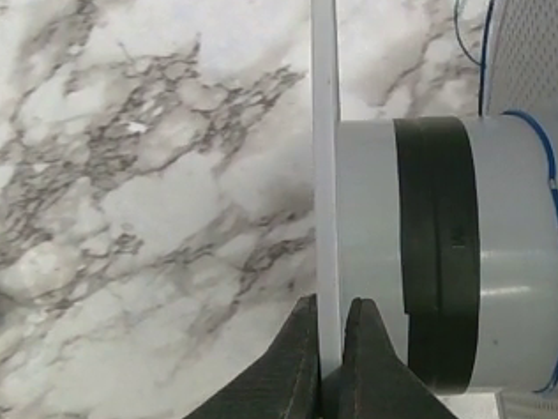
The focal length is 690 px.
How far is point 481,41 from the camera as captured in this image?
39.9 centimetres

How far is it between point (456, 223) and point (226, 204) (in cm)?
21.5

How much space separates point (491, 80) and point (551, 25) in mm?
54

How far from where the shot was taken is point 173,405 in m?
0.356

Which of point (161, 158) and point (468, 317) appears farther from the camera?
point (161, 158)

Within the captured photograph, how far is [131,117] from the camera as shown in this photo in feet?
1.186

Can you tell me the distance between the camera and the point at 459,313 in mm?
164

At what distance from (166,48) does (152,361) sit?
0.521 ft

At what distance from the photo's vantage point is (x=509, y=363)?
0.171 m

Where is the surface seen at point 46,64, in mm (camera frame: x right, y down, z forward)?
(-112, -70, 356)

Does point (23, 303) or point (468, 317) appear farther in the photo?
point (23, 303)

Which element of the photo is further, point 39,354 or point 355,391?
point 39,354

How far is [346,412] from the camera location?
3.33 inches

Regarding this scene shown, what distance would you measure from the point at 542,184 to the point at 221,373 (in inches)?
9.30

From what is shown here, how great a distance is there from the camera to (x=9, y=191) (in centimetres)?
34.9

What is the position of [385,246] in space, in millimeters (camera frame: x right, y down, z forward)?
(25, 9, 163)

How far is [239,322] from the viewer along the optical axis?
364mm

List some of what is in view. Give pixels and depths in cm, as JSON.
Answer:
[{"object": "thin disc", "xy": [334, 319], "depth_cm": 11.2}, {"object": "hub", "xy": [507, 262], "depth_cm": 16.1}]
